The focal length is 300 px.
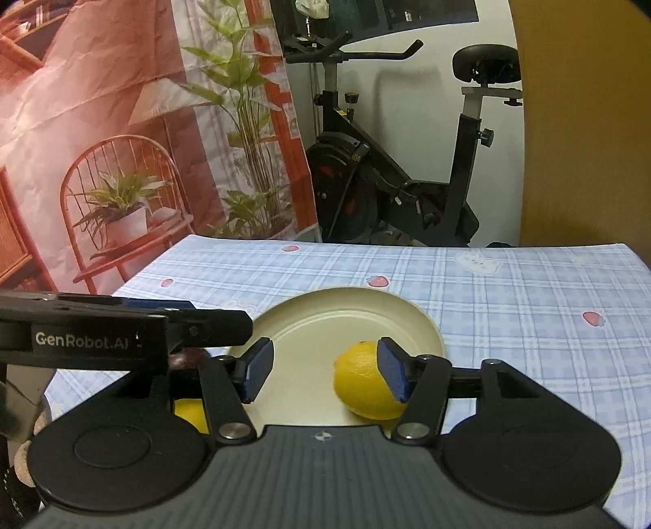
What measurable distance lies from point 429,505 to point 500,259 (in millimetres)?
394

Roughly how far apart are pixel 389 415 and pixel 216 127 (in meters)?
0.986

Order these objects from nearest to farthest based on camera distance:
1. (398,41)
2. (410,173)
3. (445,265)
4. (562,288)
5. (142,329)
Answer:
(142,329), (562,288), (445,265), (398,41), (410,173)

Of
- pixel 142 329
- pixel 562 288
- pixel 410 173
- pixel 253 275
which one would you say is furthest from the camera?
pixel 410 173

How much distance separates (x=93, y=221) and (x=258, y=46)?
809mm

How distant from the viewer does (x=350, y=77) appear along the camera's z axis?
121.0 centimetres

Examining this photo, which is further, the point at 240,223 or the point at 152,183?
the point at 240,223

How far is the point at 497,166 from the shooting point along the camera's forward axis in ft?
3.106

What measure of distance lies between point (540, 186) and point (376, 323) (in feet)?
1.255

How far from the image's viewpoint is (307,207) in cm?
122.0

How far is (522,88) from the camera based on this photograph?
1.119 feet

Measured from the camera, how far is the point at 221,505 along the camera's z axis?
0.114 feet

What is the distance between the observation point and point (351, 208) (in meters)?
1.238

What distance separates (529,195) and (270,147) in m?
0.881

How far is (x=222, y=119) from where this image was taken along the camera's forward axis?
2.906 feet

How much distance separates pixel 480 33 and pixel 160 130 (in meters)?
1.114

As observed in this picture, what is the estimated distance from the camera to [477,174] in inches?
40.41

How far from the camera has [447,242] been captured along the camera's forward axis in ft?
3.211

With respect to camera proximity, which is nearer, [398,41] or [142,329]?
[142,329]

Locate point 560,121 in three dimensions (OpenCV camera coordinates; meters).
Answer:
(0.364, -0.227, 0.315)

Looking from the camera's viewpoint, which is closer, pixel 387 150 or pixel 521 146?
pixel 521 146

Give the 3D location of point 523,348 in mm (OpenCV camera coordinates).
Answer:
(185, 73, 230)

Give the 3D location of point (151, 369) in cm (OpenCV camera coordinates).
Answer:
(-5.9, 3.4, 8.8)
